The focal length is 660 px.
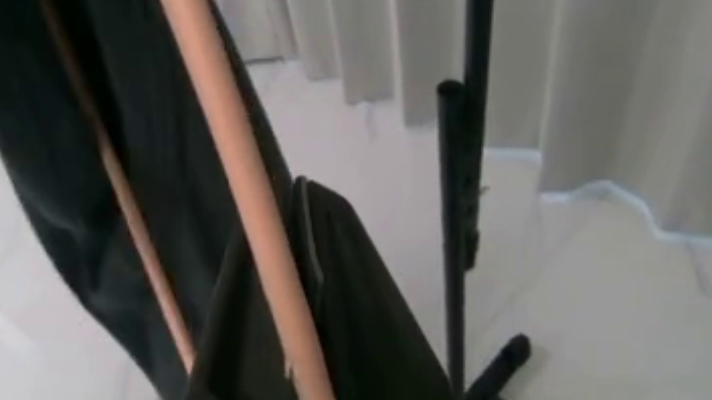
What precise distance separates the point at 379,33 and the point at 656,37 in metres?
0.609

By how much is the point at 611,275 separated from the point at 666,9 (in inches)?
19.77

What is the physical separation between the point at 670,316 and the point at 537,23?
601mm

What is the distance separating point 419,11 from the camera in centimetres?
144.5

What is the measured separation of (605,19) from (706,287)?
539mm

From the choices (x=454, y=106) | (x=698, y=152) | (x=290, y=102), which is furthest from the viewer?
(x=290, y=102)

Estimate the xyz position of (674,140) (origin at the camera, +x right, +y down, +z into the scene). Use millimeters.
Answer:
(571, -108, 1307)

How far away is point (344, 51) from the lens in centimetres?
164.2

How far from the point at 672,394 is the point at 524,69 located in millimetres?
669

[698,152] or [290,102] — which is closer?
[698,152]

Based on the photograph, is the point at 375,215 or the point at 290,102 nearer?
the point at 375,215

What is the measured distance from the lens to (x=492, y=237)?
145.7cm

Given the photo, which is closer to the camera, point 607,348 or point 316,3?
point 607,348

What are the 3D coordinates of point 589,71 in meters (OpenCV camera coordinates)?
(0.419, -0.236, 1.294)

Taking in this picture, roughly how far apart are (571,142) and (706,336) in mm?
434

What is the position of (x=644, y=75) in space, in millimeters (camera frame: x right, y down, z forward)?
(507, -223, 1280)

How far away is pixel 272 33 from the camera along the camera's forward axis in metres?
1.859

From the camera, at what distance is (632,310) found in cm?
131.6

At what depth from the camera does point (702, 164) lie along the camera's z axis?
1.278m

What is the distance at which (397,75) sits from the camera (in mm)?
1629

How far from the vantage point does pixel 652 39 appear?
1.224 meters

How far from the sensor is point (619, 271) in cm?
137.3

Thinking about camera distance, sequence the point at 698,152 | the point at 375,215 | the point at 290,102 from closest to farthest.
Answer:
the point at 698,152, the point at 375,215, the point at 290,102
